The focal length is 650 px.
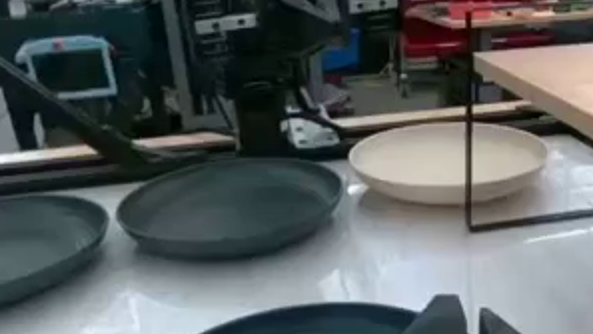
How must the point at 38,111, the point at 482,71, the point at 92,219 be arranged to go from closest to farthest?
1. the point at 482,71
2. the point at 92,219
3. the point at 38,111

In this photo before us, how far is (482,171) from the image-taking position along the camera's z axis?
2.017 feet

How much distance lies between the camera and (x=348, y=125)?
0.784m

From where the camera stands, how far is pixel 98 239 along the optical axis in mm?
517

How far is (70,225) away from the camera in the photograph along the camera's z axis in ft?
1.873

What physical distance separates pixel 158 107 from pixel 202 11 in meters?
2.279

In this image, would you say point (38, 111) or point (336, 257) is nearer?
point (336, 257)

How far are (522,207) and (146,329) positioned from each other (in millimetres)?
315

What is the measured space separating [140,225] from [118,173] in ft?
0.526

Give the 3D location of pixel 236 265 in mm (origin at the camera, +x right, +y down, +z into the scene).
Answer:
(-44, 75, 500)

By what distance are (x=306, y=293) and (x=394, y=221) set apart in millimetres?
125

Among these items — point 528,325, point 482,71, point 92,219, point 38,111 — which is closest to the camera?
point 528,325

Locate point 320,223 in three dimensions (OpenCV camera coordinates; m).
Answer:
(0.021, 0.045, 0.520)

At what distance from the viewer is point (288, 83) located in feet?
2.297

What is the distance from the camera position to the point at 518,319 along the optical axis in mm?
381

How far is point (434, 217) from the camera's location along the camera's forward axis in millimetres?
540

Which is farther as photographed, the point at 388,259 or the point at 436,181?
the point at 436,181

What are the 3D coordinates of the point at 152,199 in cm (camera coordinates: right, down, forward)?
(-12.4, 2.9, 59.5)

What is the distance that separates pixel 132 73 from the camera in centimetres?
257.7

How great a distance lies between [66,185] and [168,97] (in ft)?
7.151

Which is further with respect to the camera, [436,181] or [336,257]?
[436,181]

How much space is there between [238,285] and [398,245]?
12.6 centimetres

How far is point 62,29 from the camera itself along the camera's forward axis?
2.454 metres
